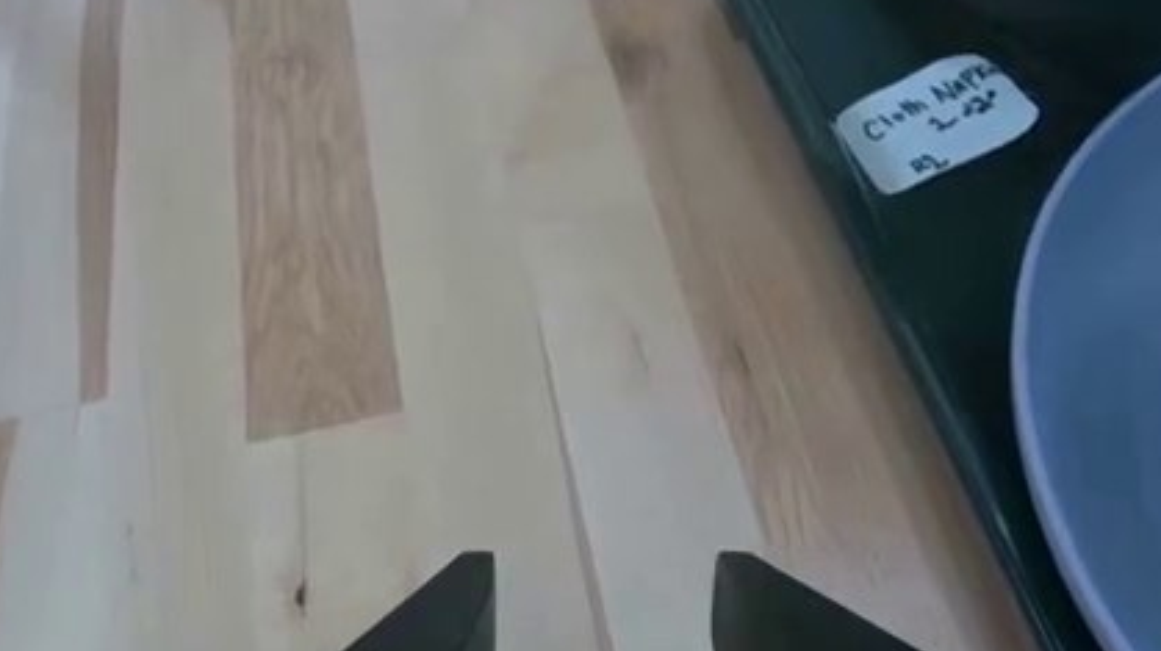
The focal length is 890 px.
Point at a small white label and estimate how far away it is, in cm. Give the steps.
Position in the image: (954, 109)
Opposite edges: (857, 160), (1013, 82)
Apparent span = √((1013 - 857)² + (160 - 82)²) = 174 px
True span ≈ 5.4 cm
Distance from the camera = focal length · true span / apparent span = 890 · 5.4 / 174 = 27.6 cm
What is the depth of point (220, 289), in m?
0.29
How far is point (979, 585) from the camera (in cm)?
21.3
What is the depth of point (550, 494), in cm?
23.8
